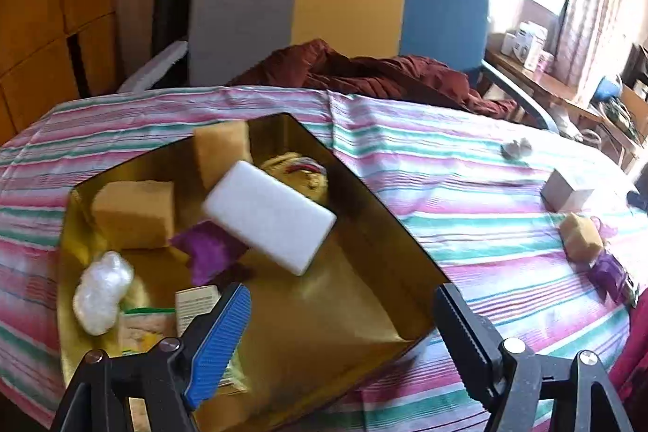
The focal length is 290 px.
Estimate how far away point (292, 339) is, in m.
0.202
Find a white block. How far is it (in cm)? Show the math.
Pixel: (270, 216)
Edge pixels: (217, 183), (319, 247)
Apparent size = sqrt((319 - 217)^2 + (247 - 183)^2) = 120 px
True size: about 9.9 cm
Distance = focal length * true size / apparent size = 290 * 9.9 / 120 = 23.9 cm
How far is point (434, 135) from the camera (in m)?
0.441
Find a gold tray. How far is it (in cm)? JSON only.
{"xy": [319, 331], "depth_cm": 21.0}
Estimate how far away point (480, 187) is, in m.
0.363
